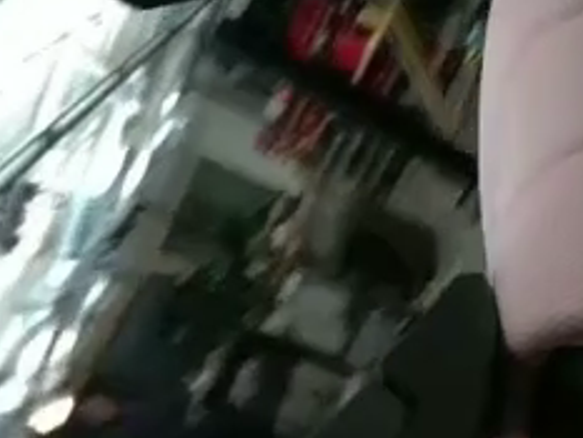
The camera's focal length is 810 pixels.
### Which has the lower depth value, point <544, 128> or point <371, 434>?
point <371, 434>

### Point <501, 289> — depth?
roughly 9.3 cm

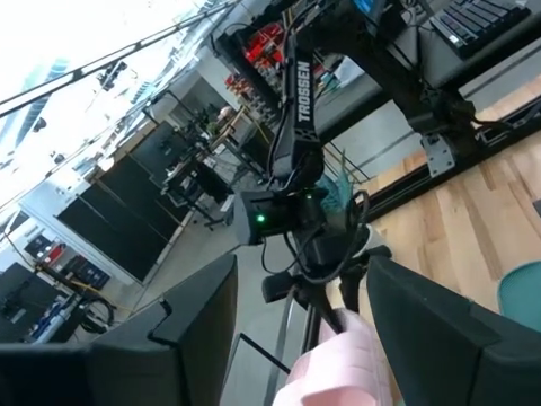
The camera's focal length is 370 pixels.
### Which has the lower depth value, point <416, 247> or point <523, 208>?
point <523, 208>

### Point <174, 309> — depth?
roughly 7.1 cm

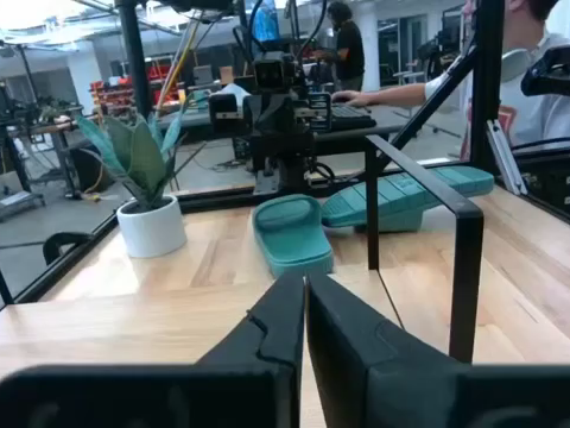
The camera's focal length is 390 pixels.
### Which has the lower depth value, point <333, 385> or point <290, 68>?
point <333, 385>

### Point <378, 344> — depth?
roughly 6.5 cm

